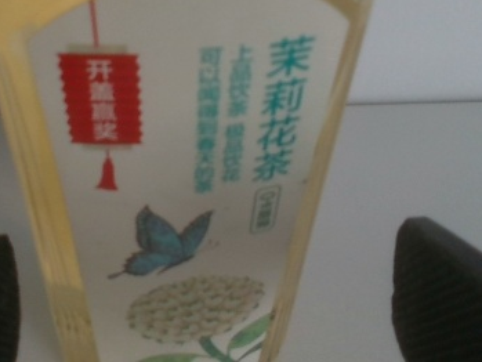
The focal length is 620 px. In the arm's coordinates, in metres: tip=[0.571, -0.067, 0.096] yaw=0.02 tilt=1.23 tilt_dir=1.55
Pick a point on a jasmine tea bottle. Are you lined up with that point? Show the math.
Jasmine tea bottle: at (163, 113)
Going straight down, the gripper lands at: (210, 276)
Offset right in the picture ≈ -0.011 m
Offset up in the picture ≈ 0.003 m
Picture right, in the arm's axes = (cos(yaw), sin(yaw)) = (cos(0.02), sin(0.02)) = (1.000, 0.020)
Picture up, in the arm's axes = (-sin(yaw), cos(yaw)) = (-0.020, 1.000)
Move = offset right · picture right + offset up · picture up = -0.011 · (1.000, 0.020) + 0.003 · (-0.020, 1.000) = (-0.011, 0.003) m
Target = tip + move = (0.571, -0.067) + (-0.011, 0.003) = (0.560, -0.064) m
Length of the move = √((-0.011)² + 0.003²) = 0.011 m
Lined up (within 0.02 m)? 0.011 < 0.02, so yes
